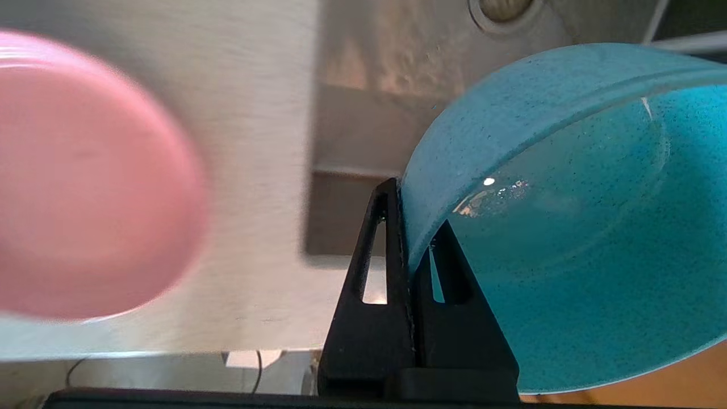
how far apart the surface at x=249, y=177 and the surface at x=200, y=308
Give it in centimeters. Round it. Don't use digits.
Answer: thirteen centimetres
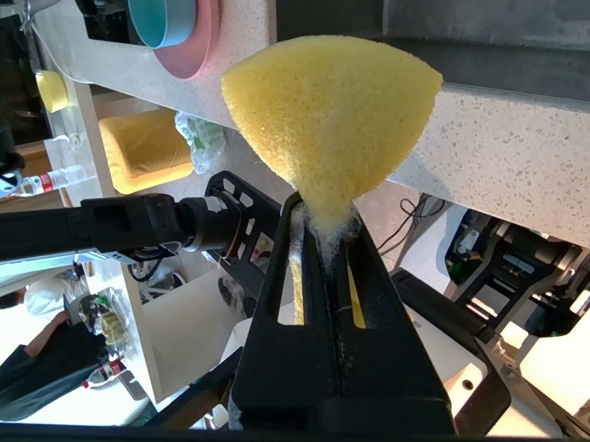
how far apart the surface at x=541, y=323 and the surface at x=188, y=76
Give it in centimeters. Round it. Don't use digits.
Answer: one hundred five centimetres
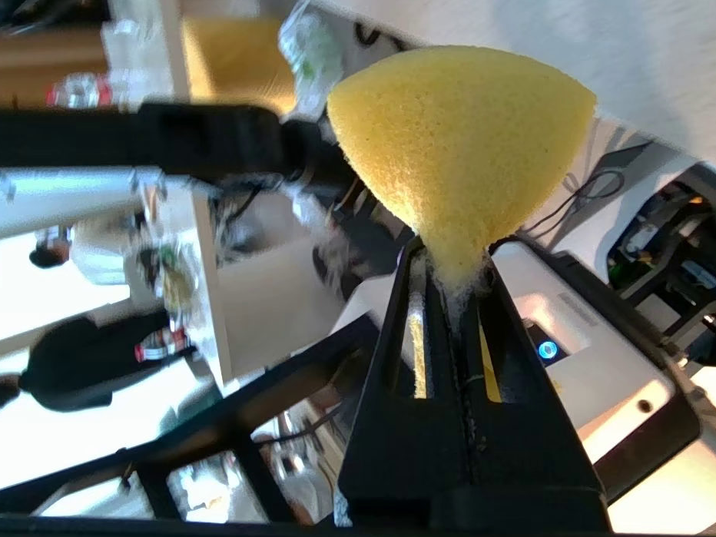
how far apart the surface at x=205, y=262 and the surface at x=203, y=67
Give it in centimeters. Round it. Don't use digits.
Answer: ninety-eight centimetres
